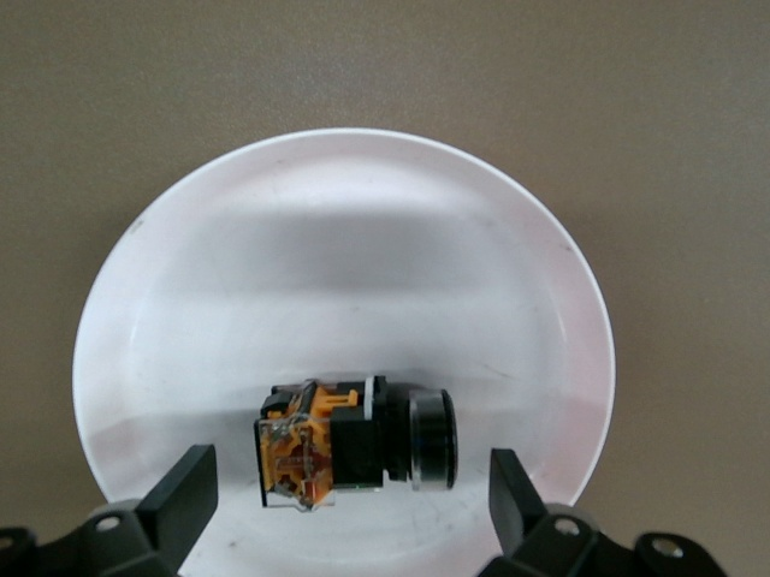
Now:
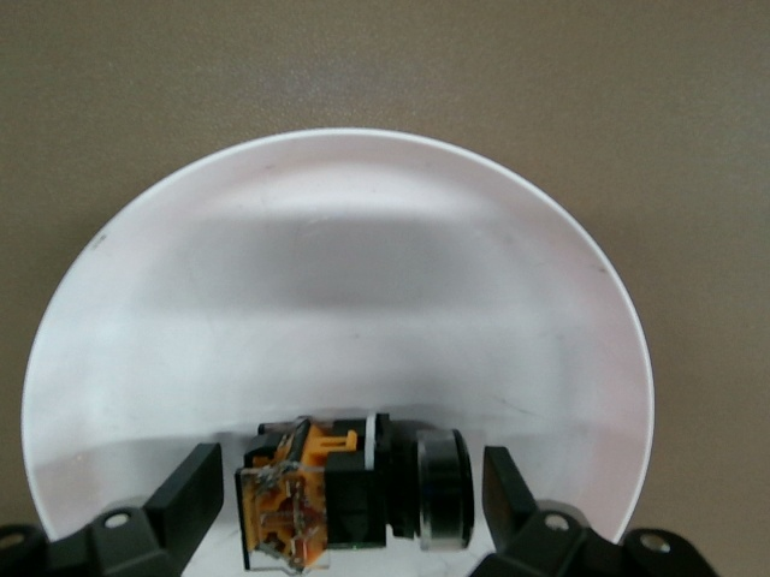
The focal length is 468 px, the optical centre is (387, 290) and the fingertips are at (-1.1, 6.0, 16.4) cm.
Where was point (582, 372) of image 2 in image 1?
[554, 340]
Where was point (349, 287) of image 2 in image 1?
[350, 266]
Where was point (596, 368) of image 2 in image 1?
[566, 337]
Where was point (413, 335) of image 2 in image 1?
[406, 308]
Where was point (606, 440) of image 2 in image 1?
[574, 400]
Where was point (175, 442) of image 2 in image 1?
[198, 403]
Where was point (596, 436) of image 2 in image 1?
[565, 397]
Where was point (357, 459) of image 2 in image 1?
[358, 413]
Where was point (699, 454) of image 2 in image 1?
[658, 416]
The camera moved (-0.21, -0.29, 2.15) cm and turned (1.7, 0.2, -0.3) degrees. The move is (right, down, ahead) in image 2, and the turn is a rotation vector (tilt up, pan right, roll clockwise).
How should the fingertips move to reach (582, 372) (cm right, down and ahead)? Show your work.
Match in image 1: (554, 340)
Lens distortion: small
With the camera's turn undone = (554, 340) rotated by (-1.7, -0.2, 0.3) degrees = (552, 355)
Shift in x = 552 - 582 = -30 px
Pixels from centre = 552 - 387 = 165 px
Depth = (focal length * move right - pixels from centre * move ahead) / shift = (468 * (-0.21) - 165 * 2.15) / (-30) = (-98.28 - 354.75) / (-30) = -453.03 / (-30) = 15.1 cm
Right of the camera = (x - centre x) * depth / focal length = (582 - 387) * 15.1 / 468 = 6.3 cm
Down from the camera = (y - centre y) * depth / focal length = (372 - 290) * 15.1 / 468 = 2.6 cm
Offset = (right, down, depth) - fingertips = (6.3, 2.6, 15.1) - (-1.1, 6.0, 16.4) = (7.4, -3.4, -1.3) cm
Between the fingers? no
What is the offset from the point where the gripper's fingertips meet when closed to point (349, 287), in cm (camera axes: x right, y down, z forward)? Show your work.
Match in image 1: (350, 266)
Lens distortion: small
With the camera's turn undone = (350, 266) rotated by (-1.7, -0.2, 0.3) degrees = (348, 280)
Shift in y = 280 - 287 = -7 px, too small to triangulate
Depth by eye ≈ 14.5 cm
Right of the camera = (x - centre x) * depth / focal length = (349 - 387) * 14.5 / 468 = -1.2 cm
Down from the camera = (y - centre y) * depth / focal length = (287 - 290) * 14.5 / 468 = -0.1 cm
Offset = (right, down, depth) - fingertips = (-1.2, -0.1, 14.5) - (-1.1, 6.0, 16.4) = (-0.1, -6.1, -1.9) cm
Between the fingers? no
